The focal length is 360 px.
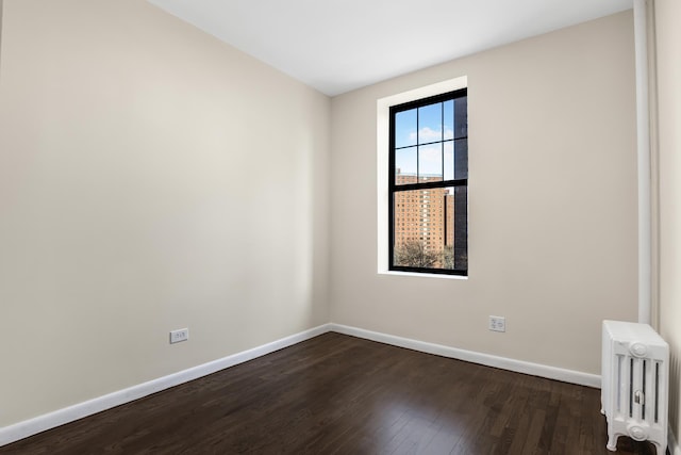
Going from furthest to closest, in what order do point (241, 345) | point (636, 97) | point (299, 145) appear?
point (299, 145) > point (241, 345) > point (636, 97)

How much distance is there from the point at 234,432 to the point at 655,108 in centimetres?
322

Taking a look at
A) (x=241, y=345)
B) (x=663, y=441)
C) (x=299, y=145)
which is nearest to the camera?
(x=663, y=441)

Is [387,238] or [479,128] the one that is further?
[387,238]

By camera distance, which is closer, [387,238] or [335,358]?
[335,358]

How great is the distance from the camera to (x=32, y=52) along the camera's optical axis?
2.05m

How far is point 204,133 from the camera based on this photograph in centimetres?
293

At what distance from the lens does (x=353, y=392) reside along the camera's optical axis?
2.59m

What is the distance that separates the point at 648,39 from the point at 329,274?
3375 mm

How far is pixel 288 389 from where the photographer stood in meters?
2.65

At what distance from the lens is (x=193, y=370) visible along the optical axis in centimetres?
282

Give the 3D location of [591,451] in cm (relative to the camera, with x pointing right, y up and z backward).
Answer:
(130, -116, -187)

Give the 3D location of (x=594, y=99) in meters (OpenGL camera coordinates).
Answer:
(1.90, 0.96, -2.69)

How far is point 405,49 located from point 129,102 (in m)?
2.27

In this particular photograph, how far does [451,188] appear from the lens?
364 centimetres

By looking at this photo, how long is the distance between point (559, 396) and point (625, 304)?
2.68 feet

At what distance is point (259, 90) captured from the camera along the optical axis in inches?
135

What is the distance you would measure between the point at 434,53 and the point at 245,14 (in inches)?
65.5

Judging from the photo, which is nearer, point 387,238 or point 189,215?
point 189,215

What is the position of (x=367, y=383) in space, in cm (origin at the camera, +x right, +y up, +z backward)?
(21, -119, -276)

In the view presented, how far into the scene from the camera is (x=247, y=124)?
330 cm

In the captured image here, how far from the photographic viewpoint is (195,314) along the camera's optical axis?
2.86 meters

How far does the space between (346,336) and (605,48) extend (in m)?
3.45
